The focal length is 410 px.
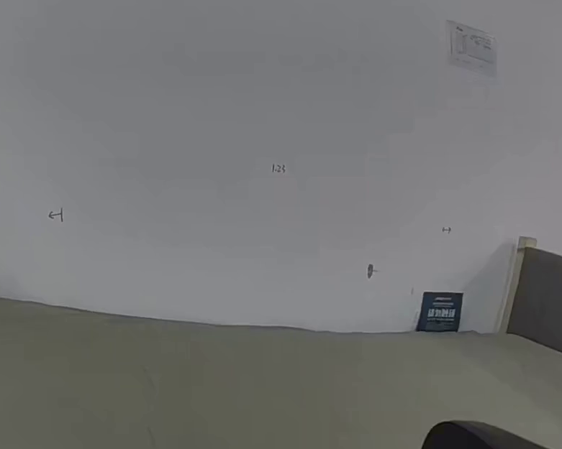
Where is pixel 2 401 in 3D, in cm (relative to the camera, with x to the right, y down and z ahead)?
(-46.6, 31.4, 54.5)

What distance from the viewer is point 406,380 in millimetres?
940

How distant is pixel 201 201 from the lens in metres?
1.16

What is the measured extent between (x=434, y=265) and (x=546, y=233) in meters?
0.58

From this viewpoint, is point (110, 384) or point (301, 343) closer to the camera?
point (110, 384)

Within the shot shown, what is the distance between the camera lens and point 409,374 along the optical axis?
97.6cm

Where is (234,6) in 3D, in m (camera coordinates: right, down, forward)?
(-0.115, -0.652, 1.108)

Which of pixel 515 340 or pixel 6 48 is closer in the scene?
pixel 6 48

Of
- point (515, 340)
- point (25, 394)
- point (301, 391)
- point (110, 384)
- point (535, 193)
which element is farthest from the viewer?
point (535, 193)

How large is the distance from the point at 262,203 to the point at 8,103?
83.3 centimetres

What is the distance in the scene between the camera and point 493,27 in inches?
51.66

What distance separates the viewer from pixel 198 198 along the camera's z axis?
1.16 metres

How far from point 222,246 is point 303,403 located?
0.56 m

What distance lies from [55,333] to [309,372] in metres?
0.62

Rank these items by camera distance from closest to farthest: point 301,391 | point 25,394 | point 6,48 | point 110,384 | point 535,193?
point 25,394
point 110,384
point 301,391
point 6,48
point 535,193

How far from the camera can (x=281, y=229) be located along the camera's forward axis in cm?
122.5

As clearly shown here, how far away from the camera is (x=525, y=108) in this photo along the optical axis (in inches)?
54.43

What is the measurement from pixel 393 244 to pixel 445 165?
12.82 inches

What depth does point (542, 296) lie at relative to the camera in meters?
1.22

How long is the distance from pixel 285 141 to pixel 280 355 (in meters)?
0.61

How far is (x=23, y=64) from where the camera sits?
99.0cm

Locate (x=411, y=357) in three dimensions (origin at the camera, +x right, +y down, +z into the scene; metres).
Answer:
(0.381, 0.368, 1.094)

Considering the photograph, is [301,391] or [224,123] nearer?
[301,391]
